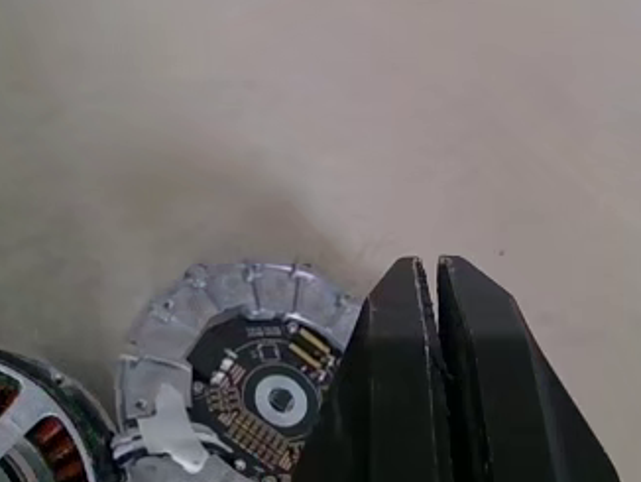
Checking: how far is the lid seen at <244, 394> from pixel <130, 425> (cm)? About 3.4 centimeters
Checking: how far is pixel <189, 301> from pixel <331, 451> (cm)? About 14.7 centimeters
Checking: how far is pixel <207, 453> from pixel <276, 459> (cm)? About 1.9 centimeters
